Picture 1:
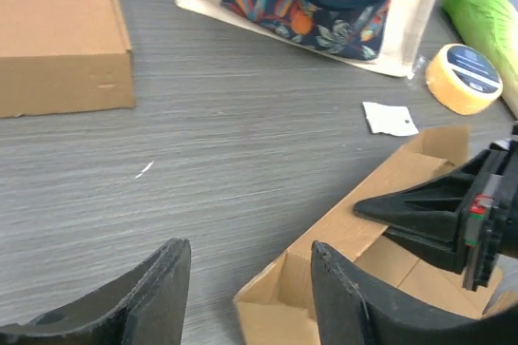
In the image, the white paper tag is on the right.
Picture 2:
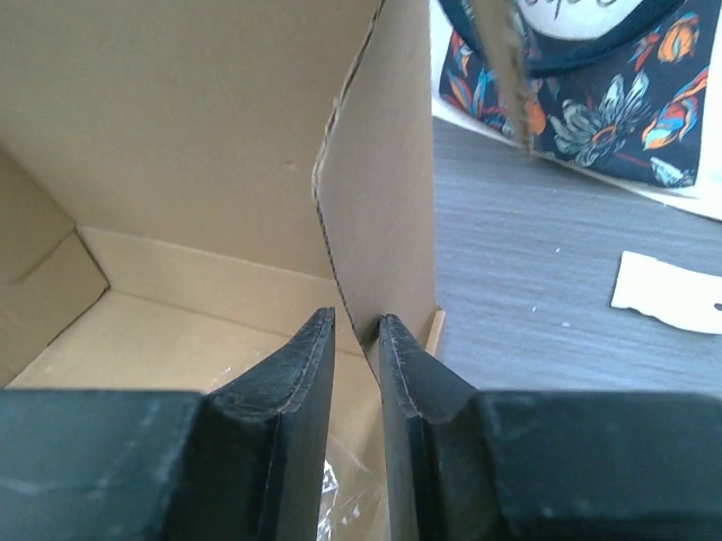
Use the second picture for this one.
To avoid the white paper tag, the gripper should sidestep left.
